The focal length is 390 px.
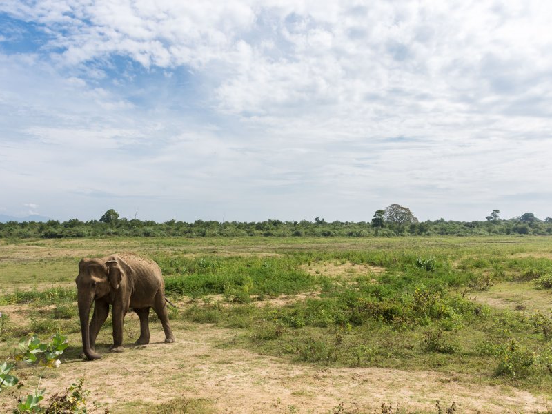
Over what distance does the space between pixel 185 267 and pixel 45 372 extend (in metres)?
15.1

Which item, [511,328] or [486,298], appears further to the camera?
[486,298]

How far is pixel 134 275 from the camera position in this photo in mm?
9669

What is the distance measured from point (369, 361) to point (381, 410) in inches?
95.3

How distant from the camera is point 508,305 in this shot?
13909 mm

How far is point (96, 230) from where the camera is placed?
5566 cm

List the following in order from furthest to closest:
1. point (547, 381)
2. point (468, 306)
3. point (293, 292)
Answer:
point (293, 292) → point (468, 306) → point (547, 381)

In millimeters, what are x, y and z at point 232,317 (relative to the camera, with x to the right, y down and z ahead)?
(-1375, 3510, 12488)

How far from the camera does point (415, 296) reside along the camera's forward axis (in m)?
13.2

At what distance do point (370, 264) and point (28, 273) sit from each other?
20.0 meters

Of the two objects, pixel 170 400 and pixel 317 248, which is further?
pixel 317 248

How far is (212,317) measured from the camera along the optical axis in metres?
12.4

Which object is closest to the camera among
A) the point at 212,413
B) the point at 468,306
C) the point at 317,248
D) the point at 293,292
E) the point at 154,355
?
the point at 212,413

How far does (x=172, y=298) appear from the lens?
14.9 metres

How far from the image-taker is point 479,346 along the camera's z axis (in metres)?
9.13

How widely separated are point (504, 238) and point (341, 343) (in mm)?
62780

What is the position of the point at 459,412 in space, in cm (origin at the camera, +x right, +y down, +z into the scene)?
(276, 310, 594)

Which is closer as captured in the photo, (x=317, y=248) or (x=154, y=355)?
(x=154, y=355)

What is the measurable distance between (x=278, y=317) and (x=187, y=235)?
160 feet

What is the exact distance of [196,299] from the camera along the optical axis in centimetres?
1500

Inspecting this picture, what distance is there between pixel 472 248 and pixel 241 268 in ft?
87.5

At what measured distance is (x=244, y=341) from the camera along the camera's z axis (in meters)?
10.0

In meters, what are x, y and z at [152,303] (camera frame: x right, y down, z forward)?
(-3.22, 2.53, 10.19)
